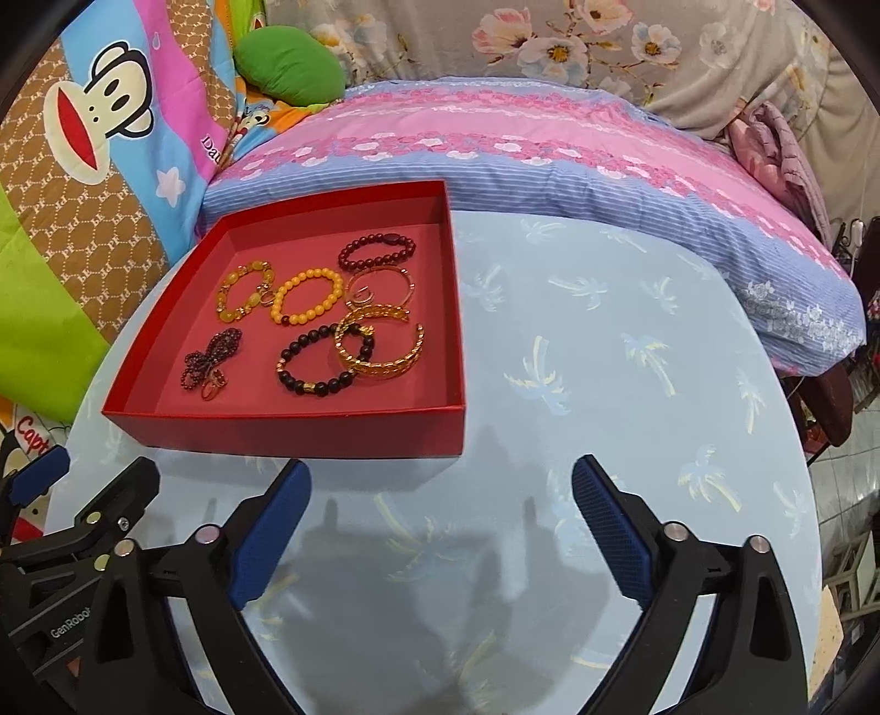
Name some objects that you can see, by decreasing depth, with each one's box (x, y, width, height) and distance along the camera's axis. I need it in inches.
- pink blue blanket: [202, 79, 663, 296]; 15.3 in
- dark red bead bracelet: [338, 233, 78, 39]; 11.1 in
- gold bangle: [216, 260, 59, 63]; 10.4 in
- gold bangle: [270, 268, 74, 58]; 9.9 in
- gold bangle: [345, 265, 70, 45]; 9.7 in
- black bead bracelet: [180, 328, 63, 63]; 8.3 in
- black bead bracelet: [276, 323, 99, 74]; 7.9 in
- gold bangle: [334, 304, 90, 75]; 7.9 in
- red box: [103, 182, 362, 277]; 5.3 in

